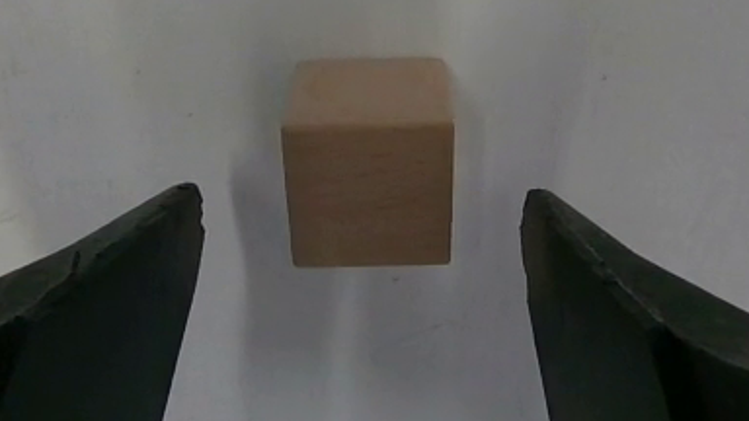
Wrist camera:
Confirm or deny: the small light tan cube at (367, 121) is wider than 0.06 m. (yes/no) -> No.
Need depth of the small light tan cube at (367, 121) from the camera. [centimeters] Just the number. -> 13.2
